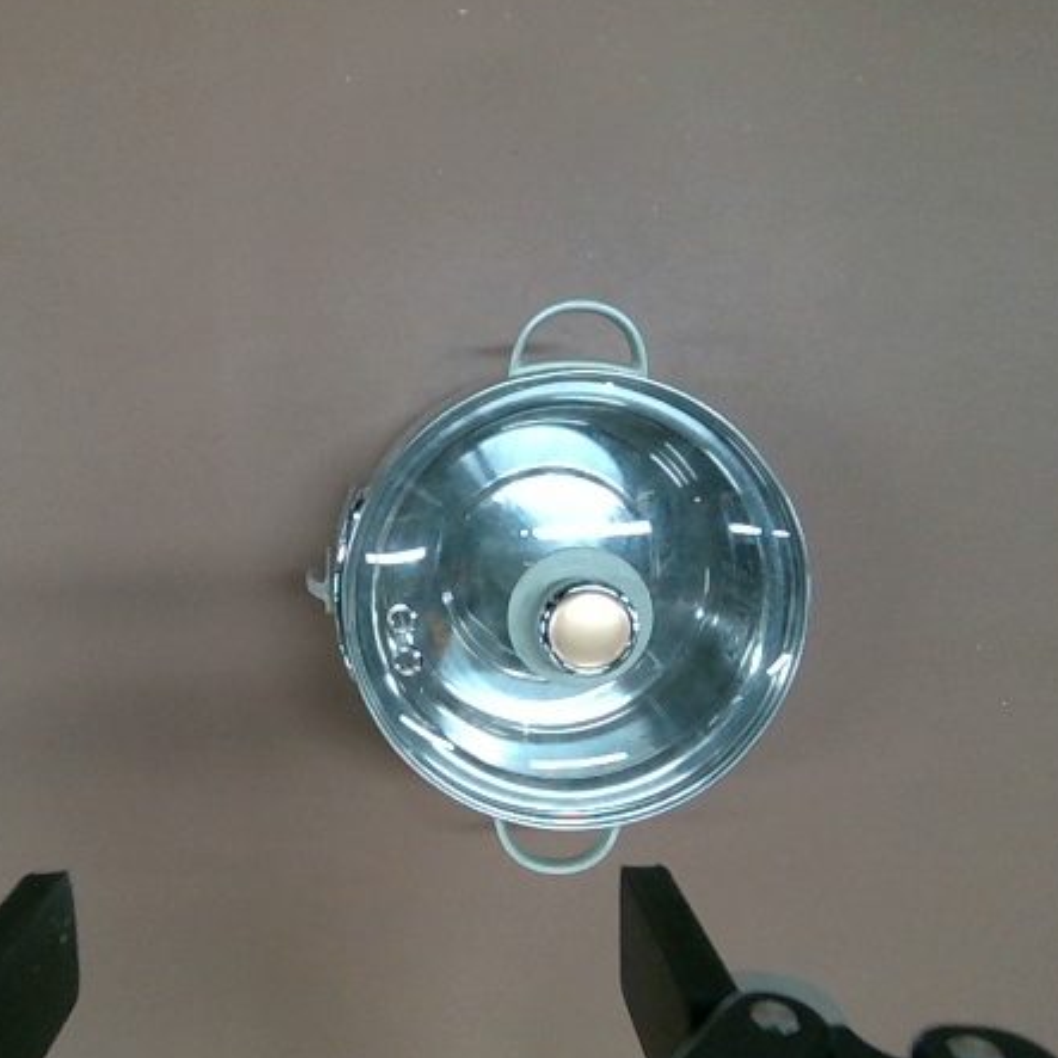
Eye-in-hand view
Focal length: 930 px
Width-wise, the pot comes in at 24 cm.
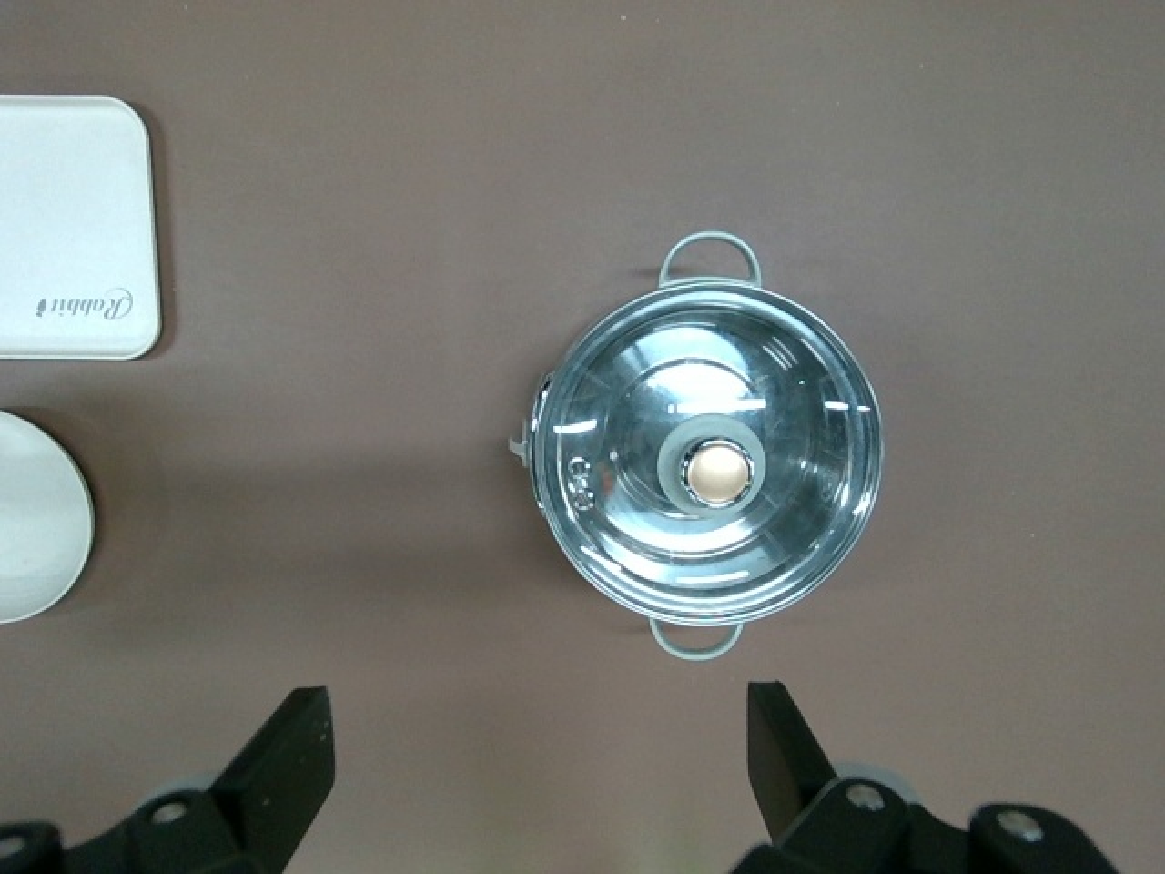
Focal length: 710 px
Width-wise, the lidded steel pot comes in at 24 cm.
